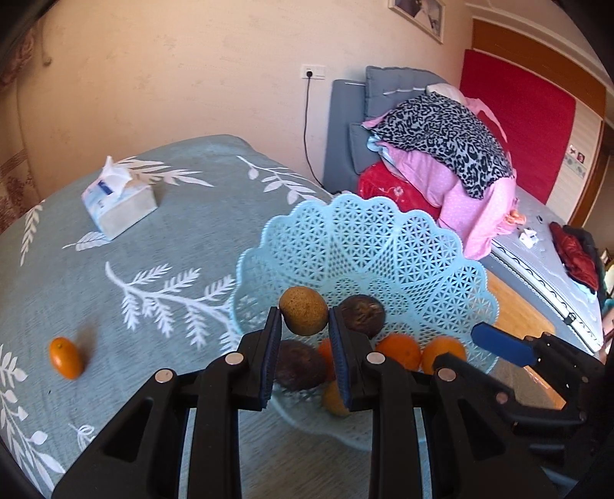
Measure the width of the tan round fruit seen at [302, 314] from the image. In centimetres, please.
2 centimetres

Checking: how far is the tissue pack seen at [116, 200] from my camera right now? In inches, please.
9 inches

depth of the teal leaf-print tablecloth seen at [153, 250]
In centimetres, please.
24 centimetres

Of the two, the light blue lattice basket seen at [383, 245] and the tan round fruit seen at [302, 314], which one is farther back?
The light blue lattice basket

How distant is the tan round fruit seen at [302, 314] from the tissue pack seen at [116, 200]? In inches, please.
11 inches

